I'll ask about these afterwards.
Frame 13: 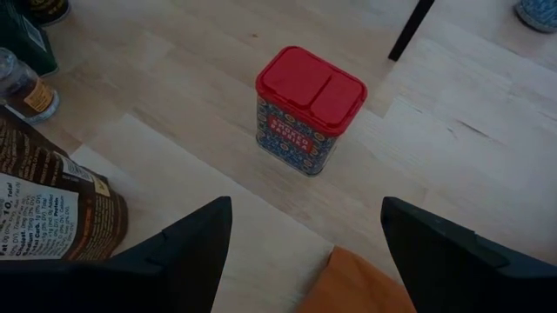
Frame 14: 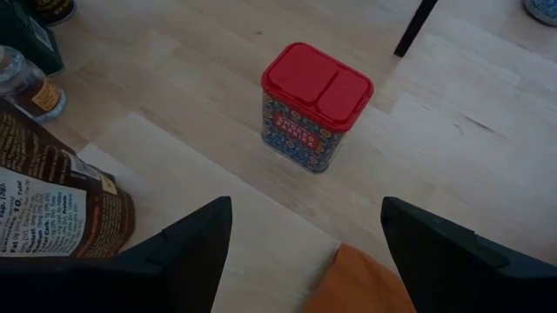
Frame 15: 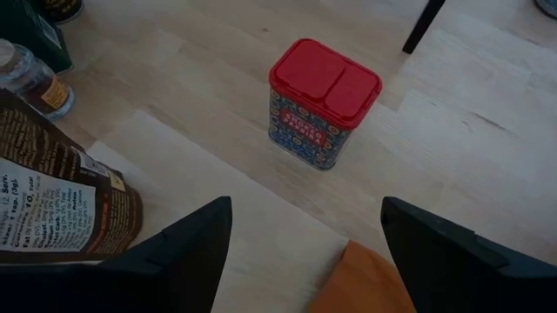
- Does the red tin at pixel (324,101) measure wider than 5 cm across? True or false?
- True
